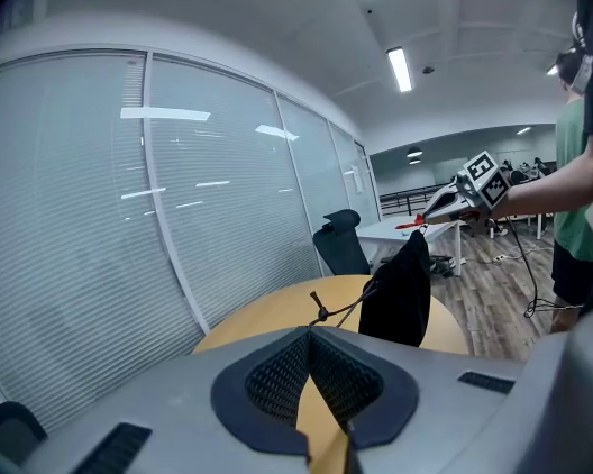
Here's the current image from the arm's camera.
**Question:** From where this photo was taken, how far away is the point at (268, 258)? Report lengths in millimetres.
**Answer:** about 1103mm

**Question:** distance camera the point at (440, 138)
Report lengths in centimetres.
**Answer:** about 276.3cm

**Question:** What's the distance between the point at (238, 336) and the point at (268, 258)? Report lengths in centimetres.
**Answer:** about 55.7cm

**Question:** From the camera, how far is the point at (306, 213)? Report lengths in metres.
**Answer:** about 1.476m

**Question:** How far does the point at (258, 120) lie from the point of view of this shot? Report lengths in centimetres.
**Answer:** about 114.8cm

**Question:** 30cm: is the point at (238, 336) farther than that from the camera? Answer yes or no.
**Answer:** yes

